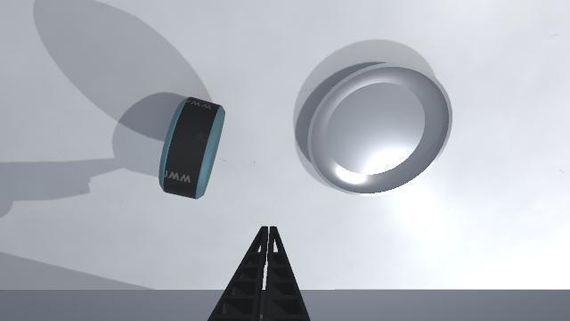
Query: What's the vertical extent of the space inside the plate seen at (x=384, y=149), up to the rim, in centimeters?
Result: 1.3 centimeters.
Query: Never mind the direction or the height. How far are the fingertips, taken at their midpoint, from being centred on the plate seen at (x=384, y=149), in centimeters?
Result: 11.0 centimeters.
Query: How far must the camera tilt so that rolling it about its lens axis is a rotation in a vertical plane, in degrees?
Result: 61 degrees.
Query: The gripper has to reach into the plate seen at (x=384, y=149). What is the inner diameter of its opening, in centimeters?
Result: 13.8 centimeters.
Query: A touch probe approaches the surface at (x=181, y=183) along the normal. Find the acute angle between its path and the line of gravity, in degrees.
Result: 13 degrees.
